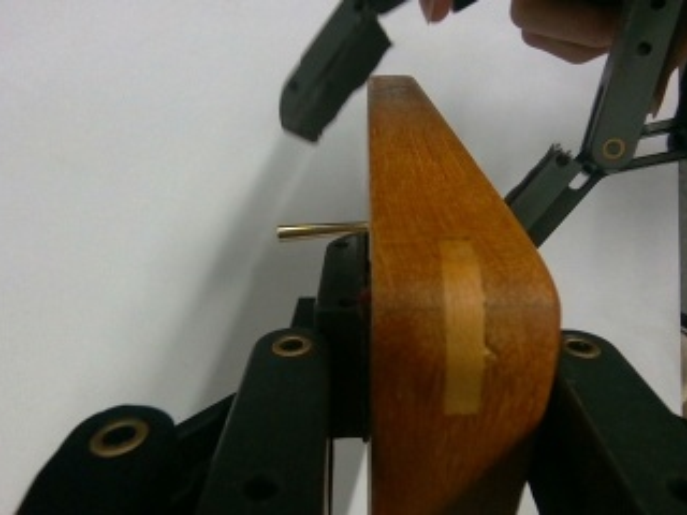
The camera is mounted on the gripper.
Could you estimate how far point (486, 121) is from the camera, in cm? Return JSON.

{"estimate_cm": 31.0}

Which is further off, point (621, 181) or point (503, 247)? Return JSON.

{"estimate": "point (621, 181)"}

Would you say point (114, 144) sits under 40 cm away from the camera? Return JSON.

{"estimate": true}

